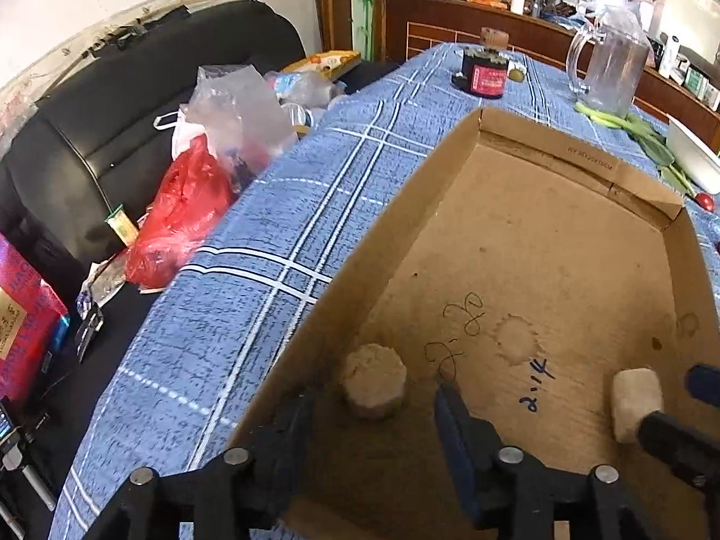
Edge to edge, the round pale chunk spans 2.7 cm.
The real-world distance between the cardboard tray near (538, 222) and the round pale chunk near (375, 382) is approximately 16.0 cm.
Of the pair the round pale chunk and the cardboard tray, the one farther out is the cardboard tray.
